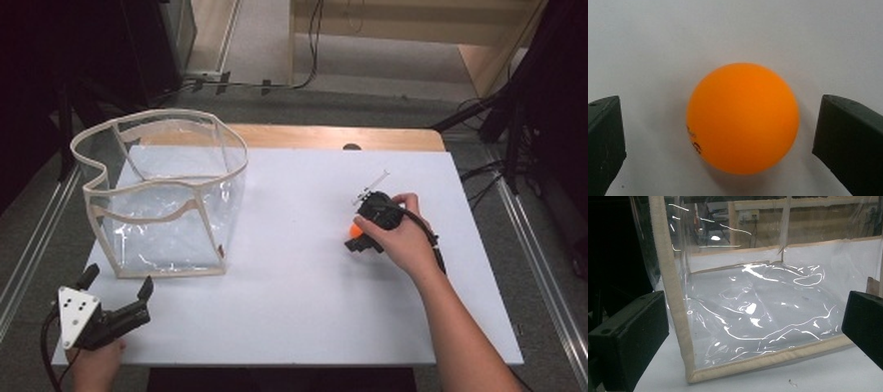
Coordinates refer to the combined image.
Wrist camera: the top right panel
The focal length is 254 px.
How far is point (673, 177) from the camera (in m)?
0.12
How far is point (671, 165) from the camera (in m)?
0.12
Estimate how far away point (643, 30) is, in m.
0.12
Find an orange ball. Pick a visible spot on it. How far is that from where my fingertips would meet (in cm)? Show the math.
Where the fingertips would meet: pixel (722, 130), depth ≈ 11.2 cm
Orange ball: pixel (741, 118), depth ≈ 7.9 cm
Forward = object depth - fingertip depth = 7.9 - 11.2 = -3.3 cm
Right of the fingertips ≈ 0.4 cm
Down from the fingertips ≈ -0.6 cm
Total distance = √(forward² + right² + down²) = √((-3.3)² + 0.4² + (-0.6)²) = 3.4 cm
